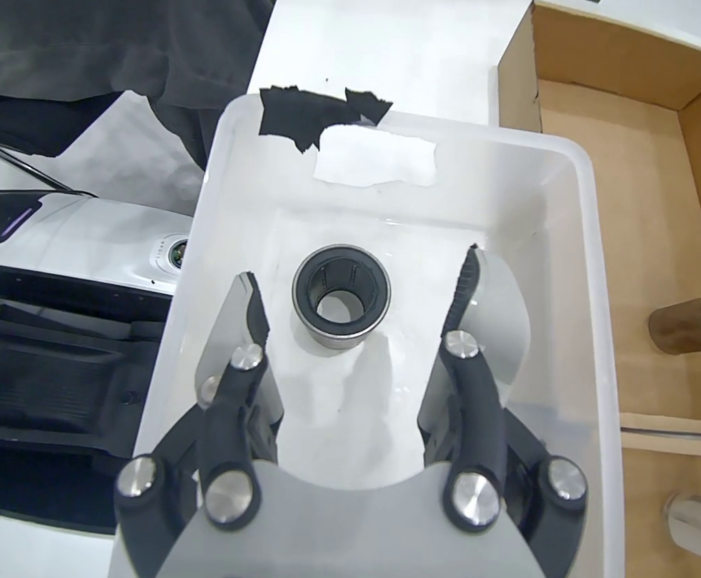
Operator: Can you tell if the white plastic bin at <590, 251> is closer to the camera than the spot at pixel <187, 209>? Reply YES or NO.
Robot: YES
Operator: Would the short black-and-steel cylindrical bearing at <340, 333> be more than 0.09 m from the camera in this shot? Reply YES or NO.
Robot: YES
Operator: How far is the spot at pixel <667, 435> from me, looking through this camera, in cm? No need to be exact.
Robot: 16 cm
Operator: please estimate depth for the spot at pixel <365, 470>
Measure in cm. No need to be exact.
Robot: 22 cm
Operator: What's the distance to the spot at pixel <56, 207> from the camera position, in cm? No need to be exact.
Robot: 51 cm
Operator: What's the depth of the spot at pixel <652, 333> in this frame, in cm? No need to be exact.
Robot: 24 cm
